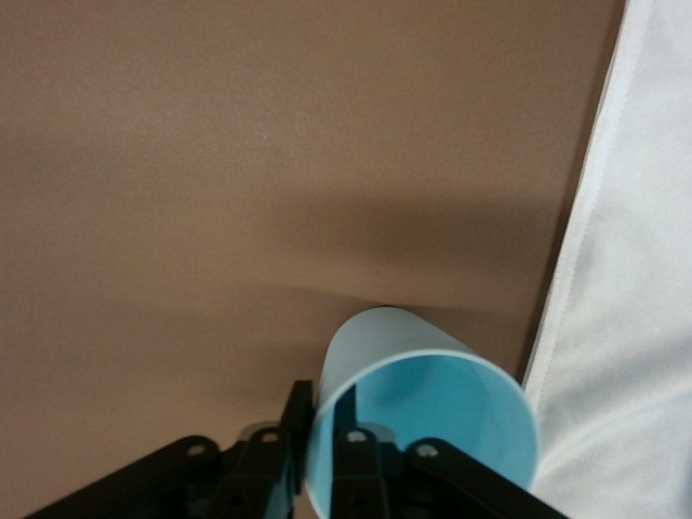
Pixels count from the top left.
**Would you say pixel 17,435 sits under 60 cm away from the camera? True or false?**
true

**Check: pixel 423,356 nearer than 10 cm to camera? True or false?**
false

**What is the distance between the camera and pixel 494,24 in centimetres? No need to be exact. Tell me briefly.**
In this image, the depth of pixel 494,24 is roughly 18 cm.

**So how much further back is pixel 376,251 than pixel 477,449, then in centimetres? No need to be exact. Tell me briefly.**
Seen from the camera, pixel 376,251 lies further off than pixel 477,449 by about 4 cm.

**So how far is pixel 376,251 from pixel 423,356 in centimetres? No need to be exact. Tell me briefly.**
From pixel 376,251 to pixel 423,356 it is 6 cm.

